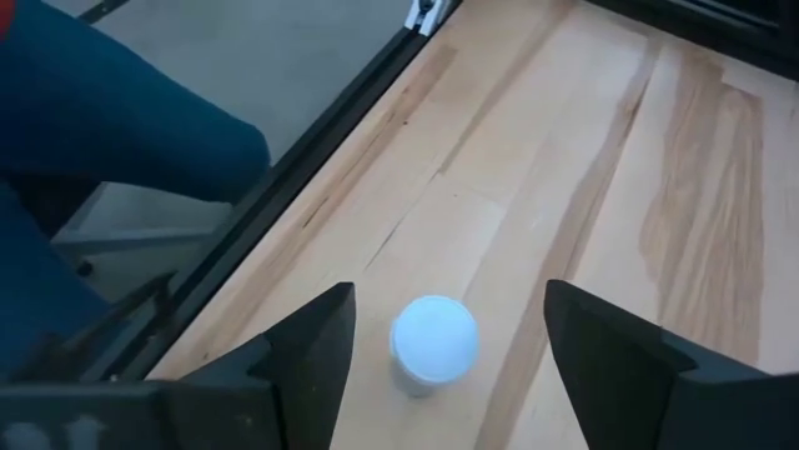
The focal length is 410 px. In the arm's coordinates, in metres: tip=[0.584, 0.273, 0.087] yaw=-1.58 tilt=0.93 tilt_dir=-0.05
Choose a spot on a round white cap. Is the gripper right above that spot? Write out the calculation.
Round white cap: pixel (433, 340)
Where the gripper would land: (433, 316)
Gap right in the picture ≈ 0.000 m
Gap up in the picture ≈ -0.007 m
Picture right, in the arm's axes = (cos(yaw), sin(yaw)) = (cos(-1.58), sin(-1.58)) = (-0.009, -1.000)
Picture up, in the arm's axes = (-sin(yaw), cos(yaw)) = (1.000, -0.009)
Move = gap right · picture right + gap up · picture up = 0.000 · (-0.009, -1.000) + (-0.007) · (1.000, -0.009) = (-0.007, 0.000) m
New position = tip + move = (0.584, 0.273) + (-0.007, 0.000) = (0.577, 0.273) m
Length of the move = √((-0.007)² + 0.000²) = 0.007 m
Lined up (within 0.02 m)? 0.007 < 0.02, so yes
